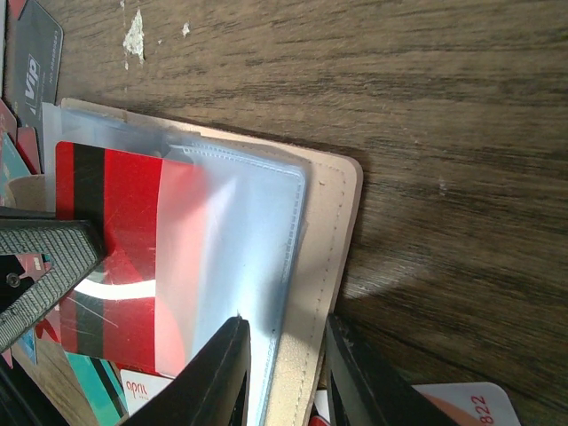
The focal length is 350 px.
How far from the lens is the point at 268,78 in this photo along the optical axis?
0.097 metres

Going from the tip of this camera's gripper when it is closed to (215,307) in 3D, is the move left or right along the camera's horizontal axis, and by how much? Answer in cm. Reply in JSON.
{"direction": "left", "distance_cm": 2.4}

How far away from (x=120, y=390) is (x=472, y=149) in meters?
0.212

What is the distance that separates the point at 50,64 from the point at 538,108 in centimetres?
21.1

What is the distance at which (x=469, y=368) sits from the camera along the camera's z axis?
7.7 centimetres

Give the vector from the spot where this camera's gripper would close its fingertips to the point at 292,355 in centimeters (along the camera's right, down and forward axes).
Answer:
(0.1, 0.7, 0.6)

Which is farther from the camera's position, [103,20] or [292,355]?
[103,20]

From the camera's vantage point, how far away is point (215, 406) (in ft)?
0.191

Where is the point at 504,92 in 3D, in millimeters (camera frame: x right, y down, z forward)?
(42, -23, 65)

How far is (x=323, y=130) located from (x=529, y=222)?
0.050 meters

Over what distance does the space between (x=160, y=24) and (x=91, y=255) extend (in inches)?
3.32

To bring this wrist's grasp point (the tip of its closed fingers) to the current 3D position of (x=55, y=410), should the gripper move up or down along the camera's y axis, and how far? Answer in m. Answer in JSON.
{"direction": "down", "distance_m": 0.126}

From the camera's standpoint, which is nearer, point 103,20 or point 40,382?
point 103,20

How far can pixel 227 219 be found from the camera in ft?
0.342

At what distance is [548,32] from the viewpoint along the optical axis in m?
0.060

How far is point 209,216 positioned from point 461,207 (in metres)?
0.071

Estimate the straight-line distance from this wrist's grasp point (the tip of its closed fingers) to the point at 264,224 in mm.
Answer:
32

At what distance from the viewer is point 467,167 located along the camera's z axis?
0.071m

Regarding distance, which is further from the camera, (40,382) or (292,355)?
(40,382)

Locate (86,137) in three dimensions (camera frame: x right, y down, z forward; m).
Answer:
(-0.081, -0.031, 0.142)

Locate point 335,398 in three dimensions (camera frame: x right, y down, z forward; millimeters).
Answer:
(14, 48, 89)

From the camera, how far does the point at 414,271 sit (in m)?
0.081

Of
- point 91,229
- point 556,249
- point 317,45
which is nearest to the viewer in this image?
point 556,249

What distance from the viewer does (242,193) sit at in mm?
99

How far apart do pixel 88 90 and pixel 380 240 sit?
0.151 metres

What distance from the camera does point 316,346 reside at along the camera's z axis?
0.096 m

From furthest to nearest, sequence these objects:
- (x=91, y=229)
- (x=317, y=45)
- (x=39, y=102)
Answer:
(x=39, y=102)
(x=91, y=229)
(x=317, y=45)
